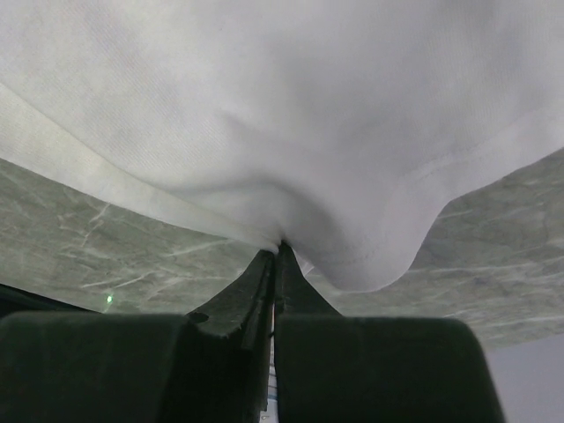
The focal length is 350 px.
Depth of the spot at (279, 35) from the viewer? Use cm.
8.4 cm
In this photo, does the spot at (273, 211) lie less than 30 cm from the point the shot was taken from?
yes
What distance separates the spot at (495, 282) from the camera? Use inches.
7.6 in
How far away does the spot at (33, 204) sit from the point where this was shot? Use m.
0.126 m
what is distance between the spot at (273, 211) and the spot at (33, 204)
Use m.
0.088 m
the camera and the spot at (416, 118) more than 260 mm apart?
no
